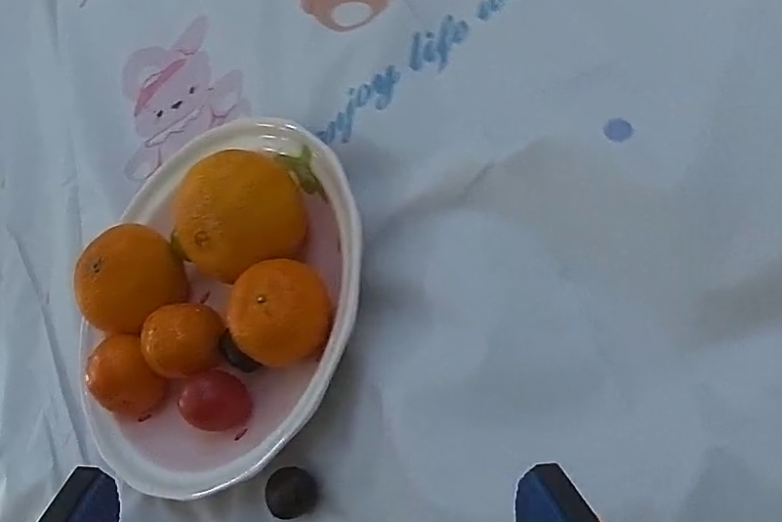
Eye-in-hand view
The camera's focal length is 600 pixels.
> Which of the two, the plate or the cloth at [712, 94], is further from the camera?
The plate.
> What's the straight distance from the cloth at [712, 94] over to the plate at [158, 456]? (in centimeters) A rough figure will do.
29 centimetres.
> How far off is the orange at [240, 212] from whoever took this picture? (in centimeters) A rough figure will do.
25 centimetres.
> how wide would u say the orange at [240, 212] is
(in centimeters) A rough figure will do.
6 centimetres.
